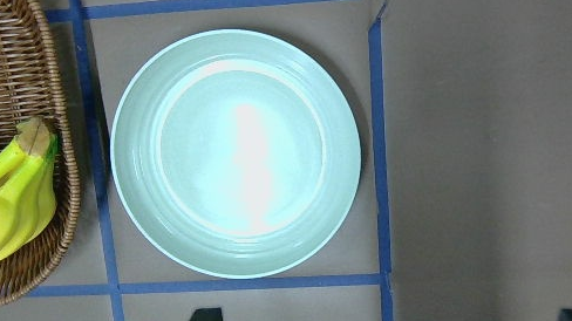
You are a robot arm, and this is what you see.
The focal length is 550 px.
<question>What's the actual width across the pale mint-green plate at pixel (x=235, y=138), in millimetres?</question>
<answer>193 millimetres.</answer>
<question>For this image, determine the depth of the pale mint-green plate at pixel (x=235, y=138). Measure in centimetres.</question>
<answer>44.2 centimetres.</answer>
